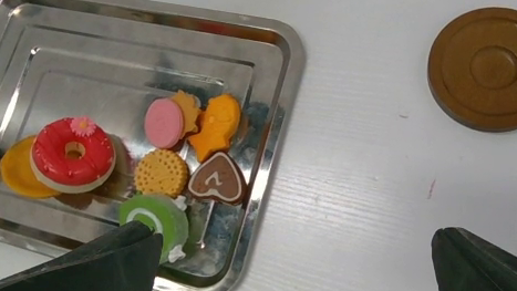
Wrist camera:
Q: Taking error as where the robot ended minus where it should be, in image x increasing rightward: if it should be at the red donut but ended at the pink macaron, is the error positive or negative?
A: positive
Q: After turning the image a quarter turn counterclockwise, would the pink macaron sit above or below the red donut?
A: above
